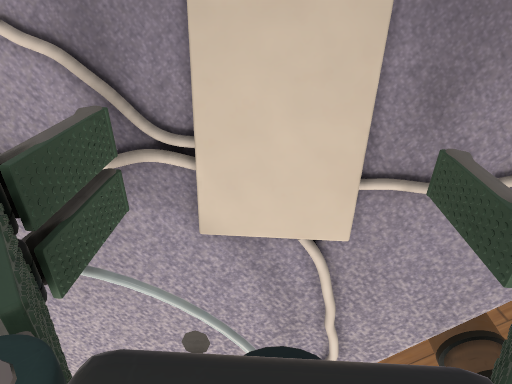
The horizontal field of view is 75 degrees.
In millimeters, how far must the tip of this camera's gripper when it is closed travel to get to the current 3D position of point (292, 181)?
30

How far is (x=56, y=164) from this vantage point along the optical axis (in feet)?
0.419

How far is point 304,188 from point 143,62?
0.117 meters

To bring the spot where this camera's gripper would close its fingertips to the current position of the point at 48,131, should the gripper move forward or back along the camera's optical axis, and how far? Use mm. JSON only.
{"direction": "back", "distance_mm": 45}

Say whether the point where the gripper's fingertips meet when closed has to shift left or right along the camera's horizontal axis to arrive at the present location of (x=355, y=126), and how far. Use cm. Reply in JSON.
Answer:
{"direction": "right", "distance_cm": 4.6}

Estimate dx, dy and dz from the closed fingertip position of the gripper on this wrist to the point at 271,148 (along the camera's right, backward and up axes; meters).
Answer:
(0.000, -0.018, 0.012)

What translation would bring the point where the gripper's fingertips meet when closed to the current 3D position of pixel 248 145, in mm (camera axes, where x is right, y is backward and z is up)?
(-13, -18, 14)

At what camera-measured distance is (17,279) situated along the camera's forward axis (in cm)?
6.6

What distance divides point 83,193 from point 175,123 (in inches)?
2.71

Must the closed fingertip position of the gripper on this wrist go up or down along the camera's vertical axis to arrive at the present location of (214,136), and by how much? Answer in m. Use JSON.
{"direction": "up", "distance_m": 0.019}

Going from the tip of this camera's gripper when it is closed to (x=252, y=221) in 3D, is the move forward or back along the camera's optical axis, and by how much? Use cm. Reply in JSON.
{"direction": "forward", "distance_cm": 4.0}

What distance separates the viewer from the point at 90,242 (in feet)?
0.505

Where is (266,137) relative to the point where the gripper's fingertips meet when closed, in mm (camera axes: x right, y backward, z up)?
(-3, -15, 18)

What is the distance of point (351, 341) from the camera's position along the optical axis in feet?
0.947

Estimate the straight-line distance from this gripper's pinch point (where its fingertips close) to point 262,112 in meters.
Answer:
0.033

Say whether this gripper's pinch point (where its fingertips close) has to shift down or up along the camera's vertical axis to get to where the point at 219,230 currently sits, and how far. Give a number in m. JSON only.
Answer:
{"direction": "down", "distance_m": 0.038}

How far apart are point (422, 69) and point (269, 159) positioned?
95 mm

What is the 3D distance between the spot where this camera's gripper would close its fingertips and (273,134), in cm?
2.4

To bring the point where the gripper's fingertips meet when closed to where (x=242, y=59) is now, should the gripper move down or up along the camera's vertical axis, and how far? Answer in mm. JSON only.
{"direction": "up", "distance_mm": 56}

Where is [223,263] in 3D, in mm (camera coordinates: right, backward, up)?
(-25, -253, -54)
